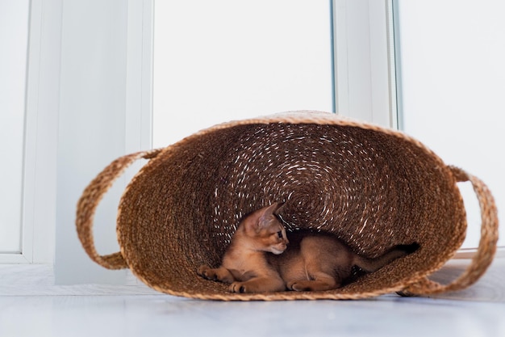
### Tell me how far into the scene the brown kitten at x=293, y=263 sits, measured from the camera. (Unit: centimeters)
154.8 centimeters

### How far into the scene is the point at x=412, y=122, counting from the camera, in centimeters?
169.3 centimeters

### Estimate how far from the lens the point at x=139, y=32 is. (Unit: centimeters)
178.5 centimeters

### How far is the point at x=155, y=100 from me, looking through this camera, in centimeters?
179.4 centimeters

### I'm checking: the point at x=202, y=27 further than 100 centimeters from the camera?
yes

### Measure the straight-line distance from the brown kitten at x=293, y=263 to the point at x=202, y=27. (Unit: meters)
0.543 meters

